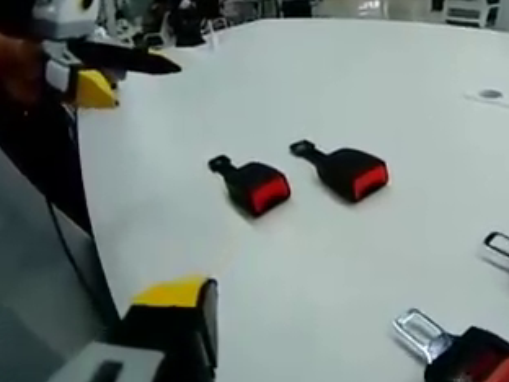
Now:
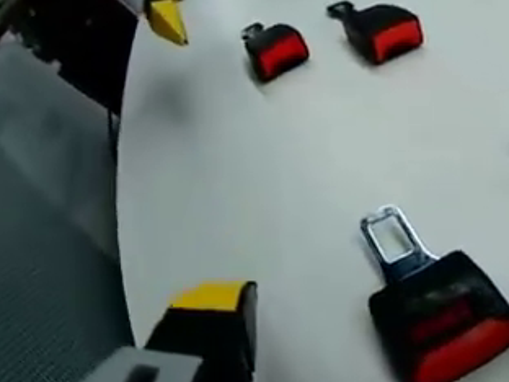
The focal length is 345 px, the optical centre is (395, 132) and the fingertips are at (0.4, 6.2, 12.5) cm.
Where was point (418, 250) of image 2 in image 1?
[442, 332]
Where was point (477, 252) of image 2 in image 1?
[483, 325]
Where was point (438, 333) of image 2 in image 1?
[480, 375]
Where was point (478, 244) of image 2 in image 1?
[476, 323]
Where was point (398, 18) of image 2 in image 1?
[369, 163]
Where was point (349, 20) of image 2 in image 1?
[318, 161]
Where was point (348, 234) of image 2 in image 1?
[381, 333]
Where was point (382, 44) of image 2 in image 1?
[359, 186]
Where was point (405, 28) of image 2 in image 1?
[376, 171]
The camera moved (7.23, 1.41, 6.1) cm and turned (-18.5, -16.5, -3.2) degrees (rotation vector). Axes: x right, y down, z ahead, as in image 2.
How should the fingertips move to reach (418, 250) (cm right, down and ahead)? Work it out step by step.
In image 1: (442, 332)
Lens distortion: noticeable, but triangulation still works here
Without the rotation = (442, 332) rotated by (18.5, 16.5, 3.2) degrees = (530, 216)
Parallax in x = 530 − 418 = 112 px
Pixels from centre = 530 − 395 = 135 px
Depth = (focal length × move right − pixels from centre × move ahead) ÷ parallax = (345 × 7.23 − 135 × 6.1) ÷ 112 = (2494.35 − 823.5) ÷ 112 = 1670.85 ÷ 112 = 14.9 cm
Right of the camera ≈ 1.0 cm
Down from the camera ≈ 5.3 cm
Offset = (right, down, depth) − fingertips = (1.0, 5.3, 14.9) − (0.4, 6.2, 12.5) = (0.6, -0.9, 2.4) cm
If I closed now, would that point be between the fingertips? no
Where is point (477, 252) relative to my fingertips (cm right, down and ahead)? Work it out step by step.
In image 1: (483, 325)
Lens distortion: noticeable, but triangulation still works here
Without the rotation = (483, 325) rotated by (18.5, 16.5, 3.2) degrees = (574, 217)
Parallax in x = 574 − 477 = 97 px
Pixels from centre = 574 − 395 = 179 px
Depth = (focal length × move right − pixels from centre × move ahead) ÷ parallax = (345 × 7.23 − 179 × 6.1) ÷ 97 = (2494.35 − 1091.9) ÷ 97 = 1402.45 ÷ 97 = 14.5 cm
Right of the camera ≈ 3.6 cm
Down from the camera ≈ 5.3 cm
Offset = (right, down, depth) − fingertips = (3.6, 5.3, 14.5) − (0.4, 6.2, 12.5) = (3.2, -0.9, 2.0) cm
If I closed now, would that point be between the fingertips? no
